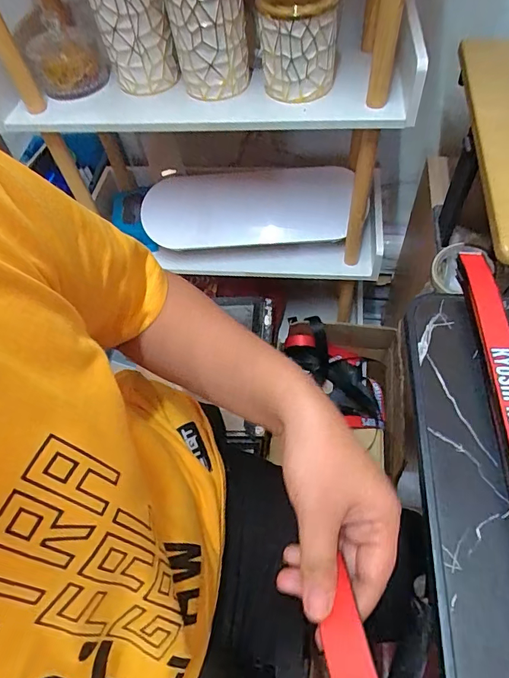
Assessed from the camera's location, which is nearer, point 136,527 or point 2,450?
point 2,450

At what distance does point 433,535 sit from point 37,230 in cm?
33.6

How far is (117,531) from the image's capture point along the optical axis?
22.9 cm

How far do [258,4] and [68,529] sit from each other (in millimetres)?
743

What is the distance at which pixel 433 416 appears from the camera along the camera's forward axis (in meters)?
0.36

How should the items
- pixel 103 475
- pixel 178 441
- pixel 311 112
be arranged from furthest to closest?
pixel 311 112
pixel 178 441
pixel 103 475

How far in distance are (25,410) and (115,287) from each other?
0.13m

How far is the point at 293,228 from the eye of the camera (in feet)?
2.89

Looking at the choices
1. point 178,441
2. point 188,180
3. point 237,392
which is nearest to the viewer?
point 237,392

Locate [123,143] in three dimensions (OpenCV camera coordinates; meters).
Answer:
(-0.326, -0.489, 1.061)

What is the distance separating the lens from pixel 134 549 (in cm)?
23.8

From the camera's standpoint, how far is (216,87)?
0.64 m

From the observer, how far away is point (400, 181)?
3.477 feet

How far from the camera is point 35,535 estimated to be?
7.98 inches

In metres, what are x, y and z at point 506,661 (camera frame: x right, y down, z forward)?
(0.162, 0.206, 0.280)

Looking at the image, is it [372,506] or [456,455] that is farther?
[456,455]

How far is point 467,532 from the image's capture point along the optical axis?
0.32 metres

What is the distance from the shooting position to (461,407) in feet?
1.21

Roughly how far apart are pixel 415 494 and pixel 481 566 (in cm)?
80.0

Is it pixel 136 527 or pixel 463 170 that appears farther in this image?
pixel 463 170

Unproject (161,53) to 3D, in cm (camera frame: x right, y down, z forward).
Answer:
(-14.5, -44.9, 66.2)

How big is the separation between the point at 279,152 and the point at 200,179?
0.25 metres

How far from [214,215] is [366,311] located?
0.54 m
